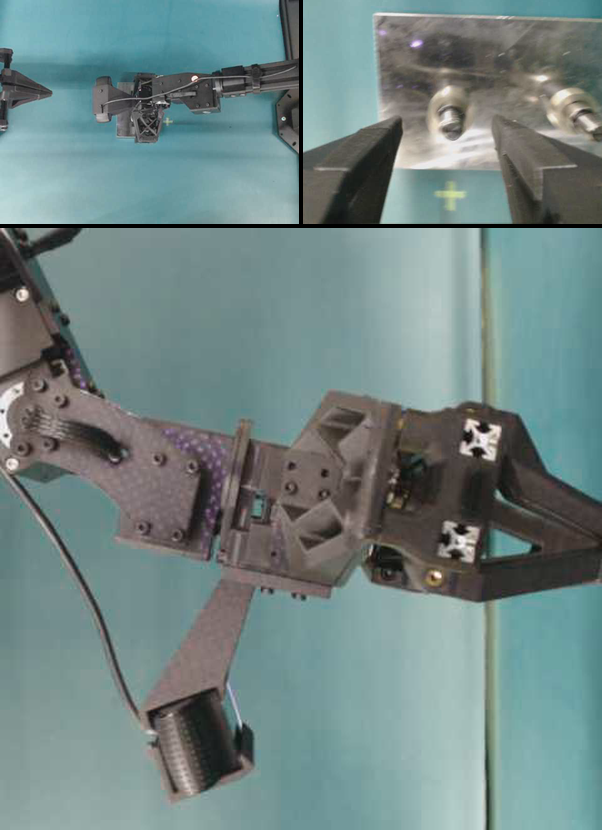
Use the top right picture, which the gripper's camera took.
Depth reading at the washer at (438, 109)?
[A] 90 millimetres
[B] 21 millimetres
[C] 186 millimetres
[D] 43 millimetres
C
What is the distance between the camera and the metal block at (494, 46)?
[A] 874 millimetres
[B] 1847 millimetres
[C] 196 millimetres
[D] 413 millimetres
C
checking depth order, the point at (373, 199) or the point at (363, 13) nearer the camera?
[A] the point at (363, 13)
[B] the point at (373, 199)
B
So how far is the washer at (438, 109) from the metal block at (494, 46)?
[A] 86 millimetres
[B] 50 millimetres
B
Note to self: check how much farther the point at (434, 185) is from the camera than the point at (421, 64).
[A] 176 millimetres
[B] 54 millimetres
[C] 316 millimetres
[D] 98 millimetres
B
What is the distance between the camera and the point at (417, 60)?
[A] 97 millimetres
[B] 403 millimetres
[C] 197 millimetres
C
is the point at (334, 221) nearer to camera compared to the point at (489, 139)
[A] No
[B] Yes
B
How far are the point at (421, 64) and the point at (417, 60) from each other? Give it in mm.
4 millimetres
